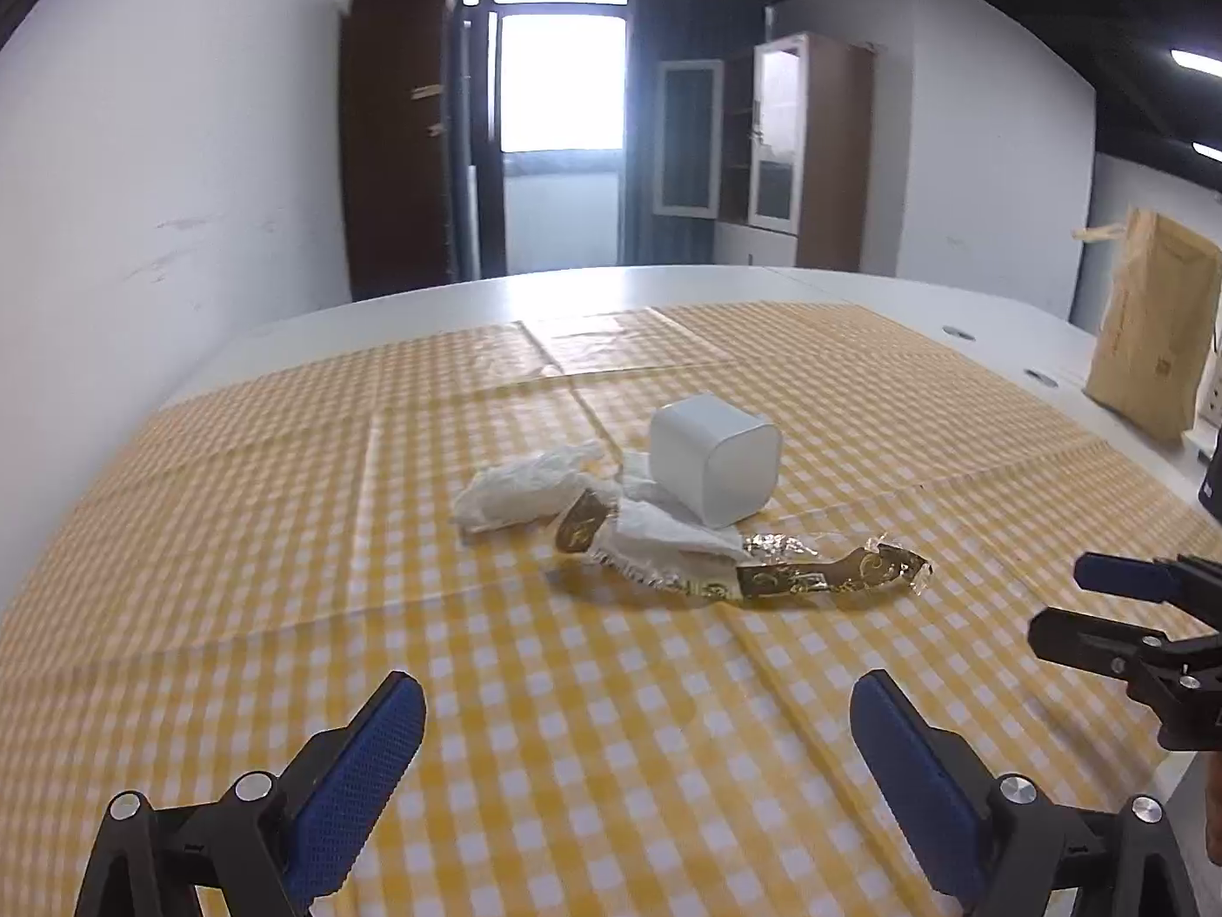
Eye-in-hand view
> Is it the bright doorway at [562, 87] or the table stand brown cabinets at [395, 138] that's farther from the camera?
The bright doorway
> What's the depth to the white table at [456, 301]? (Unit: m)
0.805 meters
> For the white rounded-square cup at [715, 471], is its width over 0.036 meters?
Yes
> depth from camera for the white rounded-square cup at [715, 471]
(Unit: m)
0.285 meters
